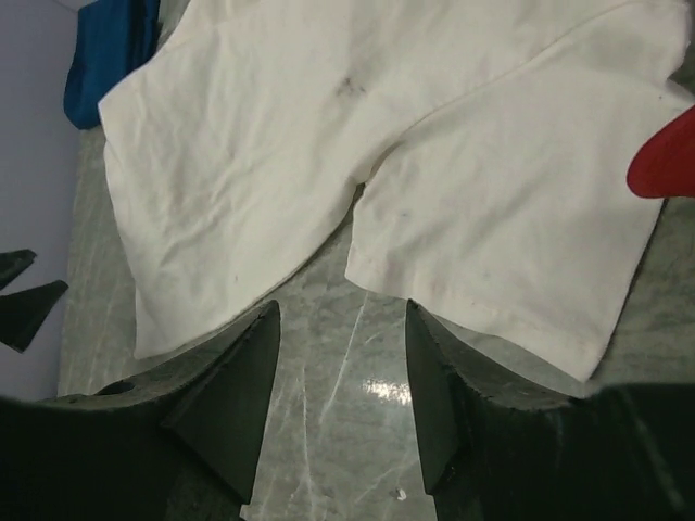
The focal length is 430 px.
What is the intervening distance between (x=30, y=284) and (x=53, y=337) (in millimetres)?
99

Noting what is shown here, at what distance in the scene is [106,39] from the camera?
607 mm

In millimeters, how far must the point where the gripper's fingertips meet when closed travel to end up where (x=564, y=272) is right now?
143

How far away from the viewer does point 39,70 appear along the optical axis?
0.746 meters

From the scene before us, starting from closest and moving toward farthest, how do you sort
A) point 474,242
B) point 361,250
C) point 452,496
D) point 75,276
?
point 452,496
point 474,242
point 361,250
point 75,276

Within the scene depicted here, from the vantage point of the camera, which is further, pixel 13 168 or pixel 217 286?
pixel 13 168

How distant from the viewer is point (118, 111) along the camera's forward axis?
0.585m

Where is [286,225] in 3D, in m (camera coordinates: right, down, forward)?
(-0.062, -0.029, 0.376)

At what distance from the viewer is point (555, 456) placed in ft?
0.141

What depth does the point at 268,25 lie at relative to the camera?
41.8 centimetres

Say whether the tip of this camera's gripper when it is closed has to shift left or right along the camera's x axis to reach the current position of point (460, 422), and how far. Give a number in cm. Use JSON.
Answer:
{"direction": "right", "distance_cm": 2.2}

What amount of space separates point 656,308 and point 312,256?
0.775 ft

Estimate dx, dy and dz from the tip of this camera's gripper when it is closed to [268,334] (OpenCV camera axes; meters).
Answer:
(-0.021, 0.005, -0.018)

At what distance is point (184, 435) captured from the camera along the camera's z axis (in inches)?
2.70

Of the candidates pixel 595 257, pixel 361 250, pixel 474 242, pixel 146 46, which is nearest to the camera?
pixel 595 257

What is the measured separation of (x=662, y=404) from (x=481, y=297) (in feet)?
0.761

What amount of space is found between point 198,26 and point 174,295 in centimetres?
32.2

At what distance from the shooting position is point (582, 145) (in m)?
0.230

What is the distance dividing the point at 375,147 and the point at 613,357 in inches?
8.13

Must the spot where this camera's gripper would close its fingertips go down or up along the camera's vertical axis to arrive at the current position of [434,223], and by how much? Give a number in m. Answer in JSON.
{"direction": "up", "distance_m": 0.042}

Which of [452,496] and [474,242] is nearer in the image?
[452,496]

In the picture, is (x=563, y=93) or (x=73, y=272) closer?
(x=563, y=93)

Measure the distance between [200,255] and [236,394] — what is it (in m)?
0.392

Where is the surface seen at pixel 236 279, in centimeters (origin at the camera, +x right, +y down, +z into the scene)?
(-11.7, 2.0, 41.6)

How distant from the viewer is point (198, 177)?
477 mm

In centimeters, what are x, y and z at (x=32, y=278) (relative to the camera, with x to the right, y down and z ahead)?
(-55.3, 3.4, 72.0)

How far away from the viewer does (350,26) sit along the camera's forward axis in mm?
347
